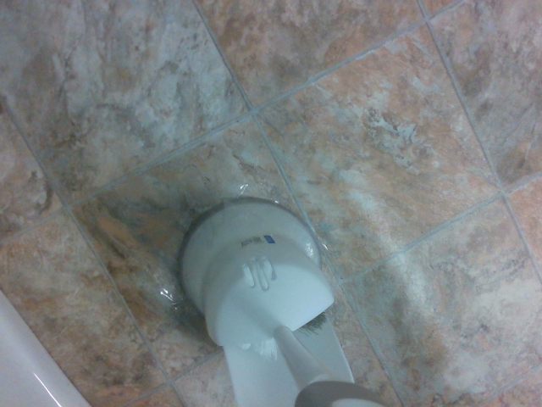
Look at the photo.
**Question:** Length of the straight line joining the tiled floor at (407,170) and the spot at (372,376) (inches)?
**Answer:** ~8.6 inches

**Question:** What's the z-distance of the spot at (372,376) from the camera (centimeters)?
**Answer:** It's about 54.3 centimeters away.

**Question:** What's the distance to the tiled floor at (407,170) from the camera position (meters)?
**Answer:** Its depth is about 0.522 meters.

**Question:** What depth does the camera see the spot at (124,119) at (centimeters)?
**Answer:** Depth: 47.7 centimeters.

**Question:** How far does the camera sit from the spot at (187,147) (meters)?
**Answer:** Roughly 0.489 meters from the viewpoint.

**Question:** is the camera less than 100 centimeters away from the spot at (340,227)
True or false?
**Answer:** True.

